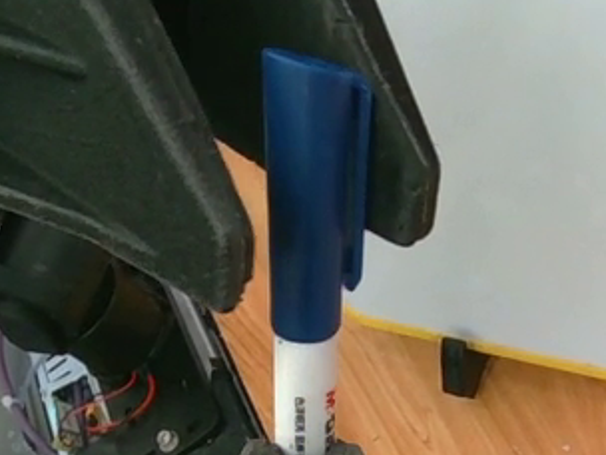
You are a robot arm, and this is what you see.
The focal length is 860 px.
### How far should the jaws open to grab the blue cap located at [317, 100]? Answer in inches.
0.5 inches

### length the blue cap located at [317, 100] please
Answer in inches.
1.6 inches

